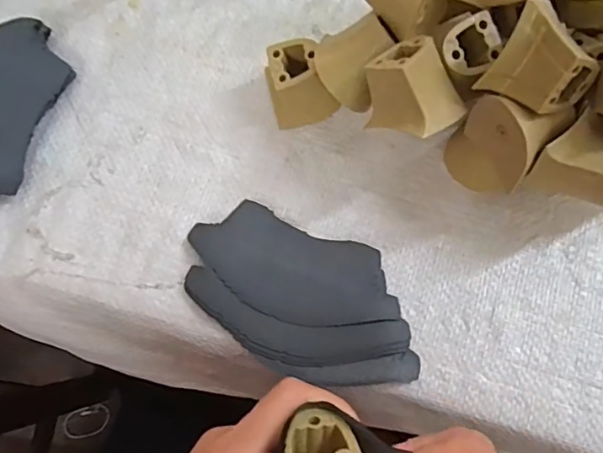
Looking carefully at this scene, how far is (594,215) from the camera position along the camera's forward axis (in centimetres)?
30.7

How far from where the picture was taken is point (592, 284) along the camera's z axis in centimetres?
29.5

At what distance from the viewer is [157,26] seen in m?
0.355

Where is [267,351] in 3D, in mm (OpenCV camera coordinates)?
(-18, 69, 290)

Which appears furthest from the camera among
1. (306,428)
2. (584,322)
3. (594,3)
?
(584,322)

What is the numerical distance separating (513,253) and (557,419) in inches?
3.71

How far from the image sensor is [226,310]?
29.4cm

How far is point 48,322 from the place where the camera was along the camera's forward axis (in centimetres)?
33.1

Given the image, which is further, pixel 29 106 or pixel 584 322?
pixel 29 106

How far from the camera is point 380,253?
30.5cm

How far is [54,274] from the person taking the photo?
31.1 cm

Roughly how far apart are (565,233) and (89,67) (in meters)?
0.311

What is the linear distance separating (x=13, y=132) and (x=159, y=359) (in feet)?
0.521

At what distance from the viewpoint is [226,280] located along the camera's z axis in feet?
0.971

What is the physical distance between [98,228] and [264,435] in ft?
0.573

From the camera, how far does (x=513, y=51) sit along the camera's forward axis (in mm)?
239

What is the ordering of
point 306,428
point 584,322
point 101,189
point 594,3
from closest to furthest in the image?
point 306,428 → point 594,3 → point 584,322 → point 101,189

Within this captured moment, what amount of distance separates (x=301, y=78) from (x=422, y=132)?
0.086 m

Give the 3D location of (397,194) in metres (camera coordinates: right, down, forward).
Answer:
(0.058, -0.019, 0.317)

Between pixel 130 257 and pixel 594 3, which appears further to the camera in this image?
pixel 130 257

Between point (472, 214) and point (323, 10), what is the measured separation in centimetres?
16.6

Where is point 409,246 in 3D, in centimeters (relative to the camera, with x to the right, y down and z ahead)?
(6.4, 1.2, 30.8)

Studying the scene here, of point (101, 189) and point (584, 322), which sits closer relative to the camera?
point (584, 322)
